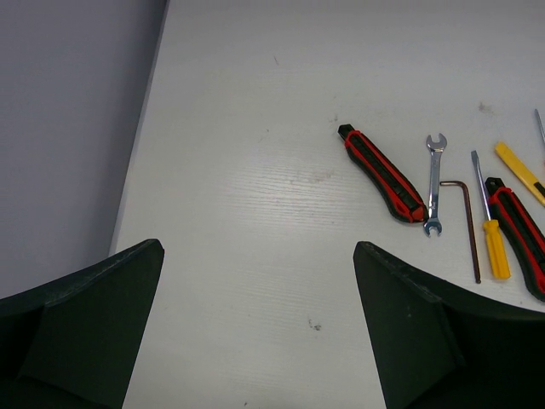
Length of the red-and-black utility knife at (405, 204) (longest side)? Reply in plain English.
The longest visible dimension of the red-and-black utility knife at (405, 204) is 6.1 in.
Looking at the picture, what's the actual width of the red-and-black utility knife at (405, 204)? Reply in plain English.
The physical width of the red-and-black utility knife at (405, 204) comes out to 1.3 in.
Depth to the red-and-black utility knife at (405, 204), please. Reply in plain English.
The distance from the camera to the red-and-black utility knife at (405, 204) is 15.7 in.
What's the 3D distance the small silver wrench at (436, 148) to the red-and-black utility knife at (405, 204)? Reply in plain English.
A string stretched from the small silver wrench at (436, 148) to the red-and-black utility knife at (405, 204) would measure 3.7 in.
